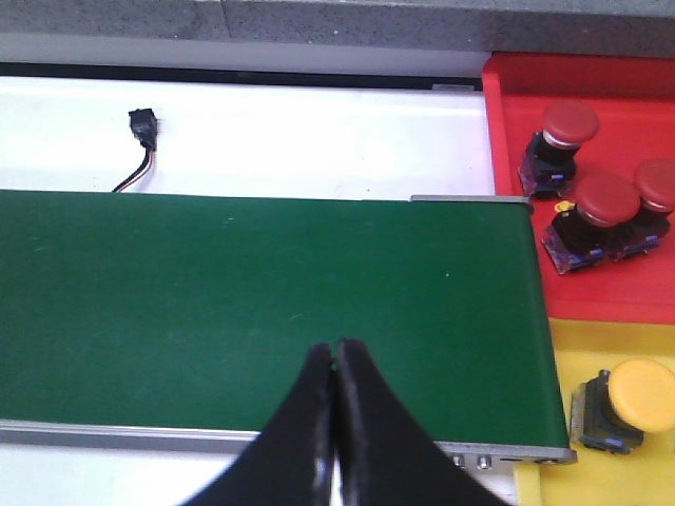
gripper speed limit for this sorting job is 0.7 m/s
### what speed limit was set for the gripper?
0.7 m/s

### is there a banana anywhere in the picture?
no, there isn't one

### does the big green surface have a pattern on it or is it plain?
it's plain green with no obvious pattern.

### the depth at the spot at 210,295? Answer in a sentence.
The estimated depth of the spot at 210,295 from the camera is 30.7 cm.

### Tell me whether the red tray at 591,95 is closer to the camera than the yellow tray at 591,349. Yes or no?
no

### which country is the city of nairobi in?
kenya

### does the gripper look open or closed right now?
it looks closed, with the dark tips at the bottom right together.

